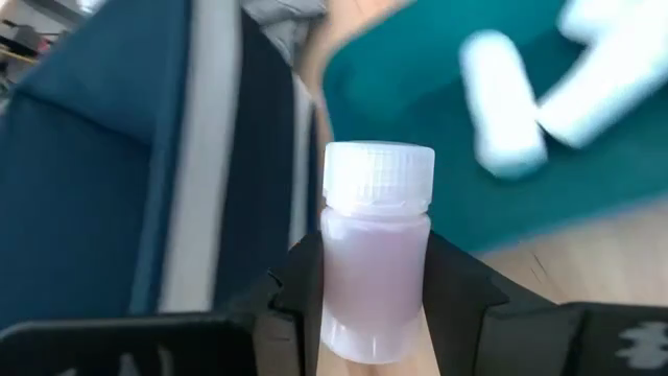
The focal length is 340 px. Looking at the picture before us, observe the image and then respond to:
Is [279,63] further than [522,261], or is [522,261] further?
[279,63]

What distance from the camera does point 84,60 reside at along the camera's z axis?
0.268 m

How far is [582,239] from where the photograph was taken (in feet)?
0.518

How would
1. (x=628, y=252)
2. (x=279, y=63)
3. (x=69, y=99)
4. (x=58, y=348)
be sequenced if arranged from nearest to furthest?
(x=58, y=348), (x=628, y=252), (x=279, y=63), (x=69, y=99)

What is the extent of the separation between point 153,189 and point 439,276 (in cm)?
11.2

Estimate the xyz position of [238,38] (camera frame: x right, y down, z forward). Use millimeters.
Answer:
(-54, -83, 183)

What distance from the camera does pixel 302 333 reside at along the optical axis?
7.0 centimetres

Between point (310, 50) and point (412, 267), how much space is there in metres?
0.252

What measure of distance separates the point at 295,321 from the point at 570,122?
0.150m

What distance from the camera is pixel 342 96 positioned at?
0.633 ft

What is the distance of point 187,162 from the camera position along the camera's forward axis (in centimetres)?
14.1

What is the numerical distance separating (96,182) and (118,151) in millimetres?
39

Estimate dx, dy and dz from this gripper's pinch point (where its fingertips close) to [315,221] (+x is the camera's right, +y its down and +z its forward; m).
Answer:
(-0.025, 0.003, 0.137)

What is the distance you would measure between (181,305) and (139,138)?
0.286m

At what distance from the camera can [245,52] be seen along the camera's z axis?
188 mm

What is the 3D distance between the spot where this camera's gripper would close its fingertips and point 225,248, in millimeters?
84

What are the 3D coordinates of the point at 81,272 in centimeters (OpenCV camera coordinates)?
(-23.8, 7.6, 31.2)

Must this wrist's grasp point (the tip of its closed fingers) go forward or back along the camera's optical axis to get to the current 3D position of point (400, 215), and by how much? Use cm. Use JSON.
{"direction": "back", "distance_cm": 2.3}

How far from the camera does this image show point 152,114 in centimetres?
32.0

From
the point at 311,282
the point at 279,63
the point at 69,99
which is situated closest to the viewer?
the point at 311,282

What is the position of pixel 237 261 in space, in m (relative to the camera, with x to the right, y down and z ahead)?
(-0.050, 0.036, 0.171)

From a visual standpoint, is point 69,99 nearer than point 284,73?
No

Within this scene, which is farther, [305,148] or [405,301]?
[305,148]

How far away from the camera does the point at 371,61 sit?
7.53 inches

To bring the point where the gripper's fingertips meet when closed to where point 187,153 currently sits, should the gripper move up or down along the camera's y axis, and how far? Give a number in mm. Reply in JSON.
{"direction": "up", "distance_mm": 35}

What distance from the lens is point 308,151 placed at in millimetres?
249

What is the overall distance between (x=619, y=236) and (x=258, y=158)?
0.594 ft
